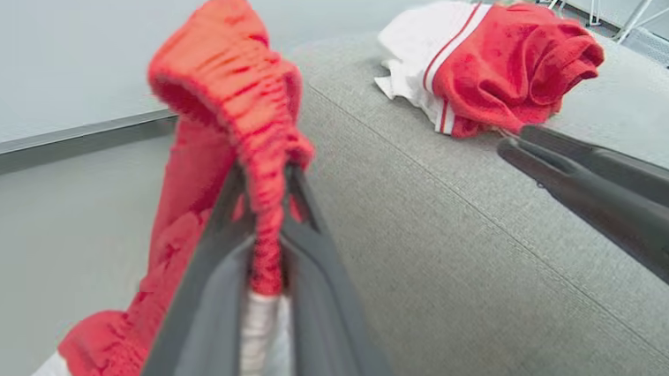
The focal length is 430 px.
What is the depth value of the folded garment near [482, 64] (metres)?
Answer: 0.420 metres.
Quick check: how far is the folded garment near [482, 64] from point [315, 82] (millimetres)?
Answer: 168 millimetres.
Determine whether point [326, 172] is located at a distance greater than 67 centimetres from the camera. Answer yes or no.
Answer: No.
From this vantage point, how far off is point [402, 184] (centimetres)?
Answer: 43.1 centimetres.
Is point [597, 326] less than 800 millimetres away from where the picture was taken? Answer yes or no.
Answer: Yes.
